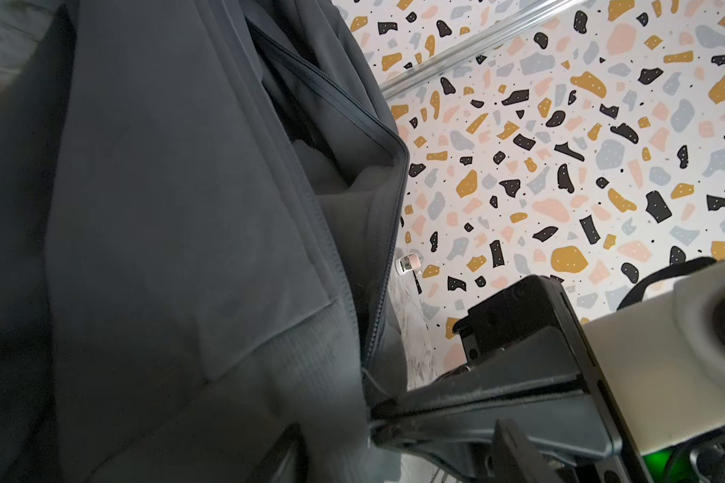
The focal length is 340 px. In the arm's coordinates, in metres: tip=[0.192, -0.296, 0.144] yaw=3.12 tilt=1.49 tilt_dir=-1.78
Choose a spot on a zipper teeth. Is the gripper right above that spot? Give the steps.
Zipper teeth: pixel (282, 50)
Where the gripper would land: (362, 455)
Offset right in the picture ≈ -0.080 m
Offset up in the picture ≈ 0.282 m
Picture right, in the arm's axes = (cos(yaw), sin(yaw)) = (cos(3.12), sin(3.12)) = (-1.000, 0.022)
Picture up, in the arm's axes = (-sin(yaw), cos(yaw)) = (-0.022, -1.000)
Move = offset right · picture right + offset up · picture up = -0.080 · (-1.000, 0.022) + 0.282 · (-0.022, -1.000) = (0.074, -0.284) m
Target = tip + move = (0.192, -0.296) + (0.074, -0.284) = (0.266, -0.580) m
Length of the move = √(0.074² + (-0.284)²) = 0.293 m
Lined up (within 0.02 m)? 0.293 ≥ 0.02, so no
